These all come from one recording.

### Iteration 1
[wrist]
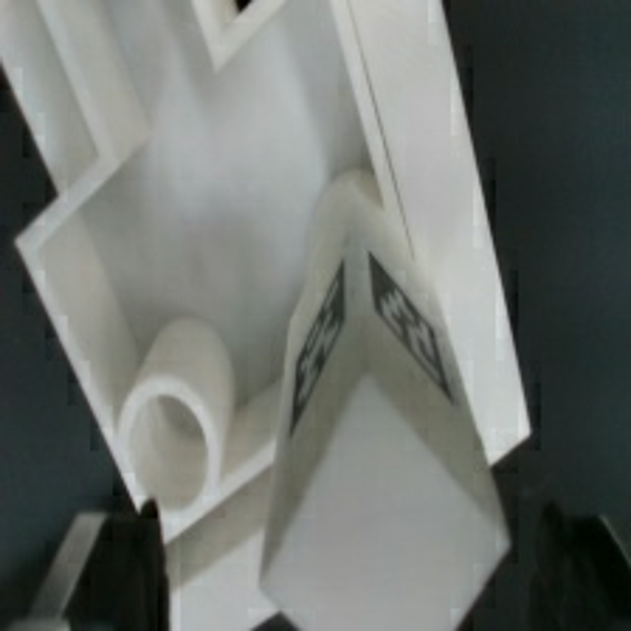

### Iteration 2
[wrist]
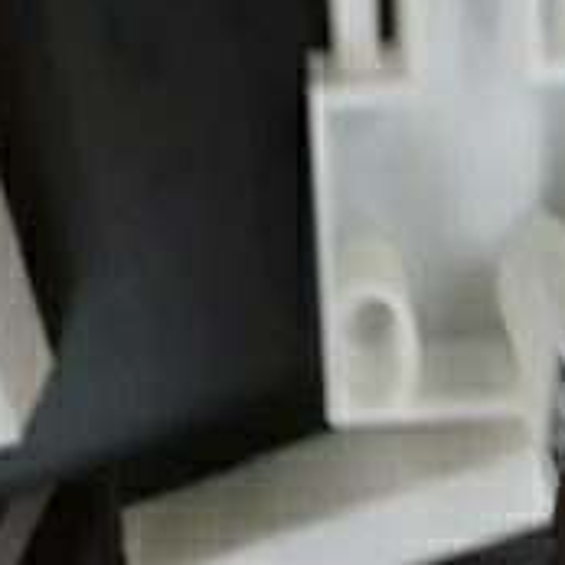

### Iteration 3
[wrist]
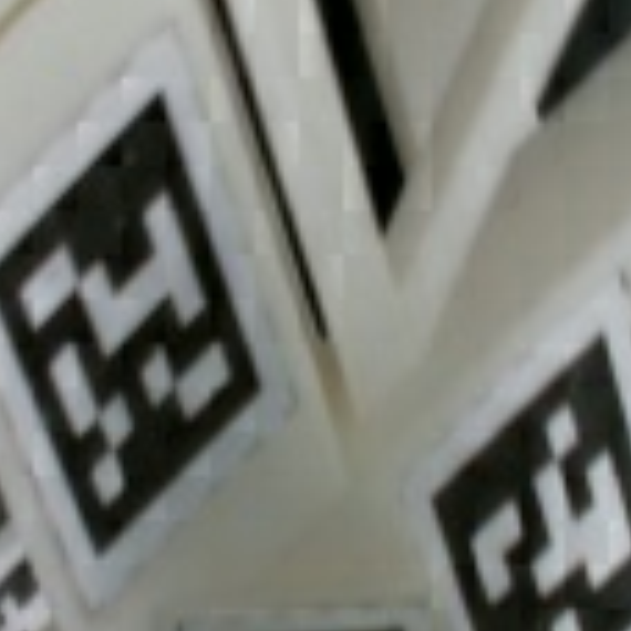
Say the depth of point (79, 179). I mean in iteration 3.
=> about 9.5 cm
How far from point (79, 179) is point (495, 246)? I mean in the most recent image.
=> about 5.3 cm
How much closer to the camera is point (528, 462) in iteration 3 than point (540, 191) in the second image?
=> 8.8 cm
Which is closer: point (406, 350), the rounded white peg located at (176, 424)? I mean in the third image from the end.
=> point (406, 350)
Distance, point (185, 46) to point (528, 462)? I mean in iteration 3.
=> about 4.9 cm
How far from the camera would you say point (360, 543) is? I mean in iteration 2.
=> about 20.9 cm
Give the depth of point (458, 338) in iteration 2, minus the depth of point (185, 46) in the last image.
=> 11.9 cm
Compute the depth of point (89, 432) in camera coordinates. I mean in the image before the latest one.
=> about 23.4 cm
